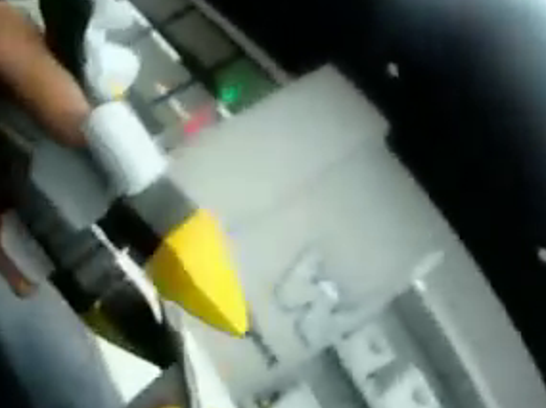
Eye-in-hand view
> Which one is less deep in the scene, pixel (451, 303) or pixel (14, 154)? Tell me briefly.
The closer one is pixel (14, 154).
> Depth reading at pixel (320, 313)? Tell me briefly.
2.55m, roughly.
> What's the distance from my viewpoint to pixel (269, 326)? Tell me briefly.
It's about 2.53m away.
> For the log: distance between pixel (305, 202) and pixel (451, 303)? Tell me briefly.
Best guess: 1.28m.
